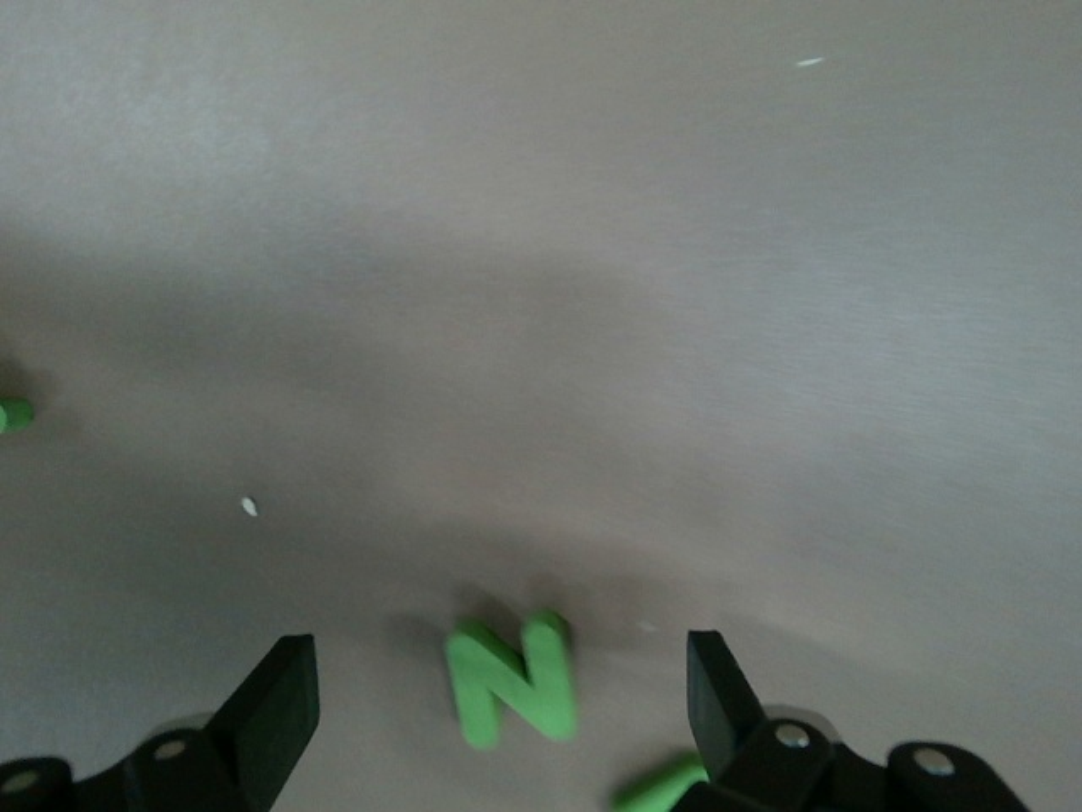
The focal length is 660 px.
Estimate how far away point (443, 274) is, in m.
0.162
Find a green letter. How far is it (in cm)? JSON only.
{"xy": [491, 672], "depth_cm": 17.1}
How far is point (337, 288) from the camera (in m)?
0.165
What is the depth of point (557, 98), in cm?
15.5
